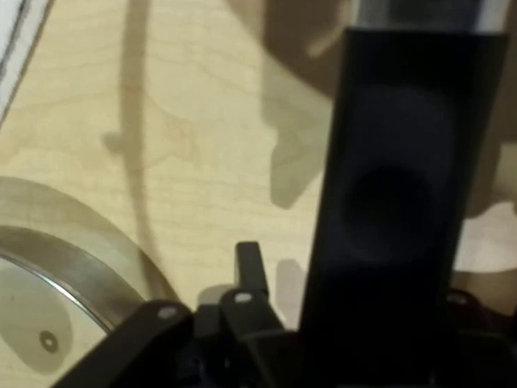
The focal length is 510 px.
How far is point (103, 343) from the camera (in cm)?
10.8
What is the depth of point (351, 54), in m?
0.095
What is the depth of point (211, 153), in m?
0.196
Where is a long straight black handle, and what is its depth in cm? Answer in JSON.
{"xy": [419, 77], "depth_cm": 9.2}
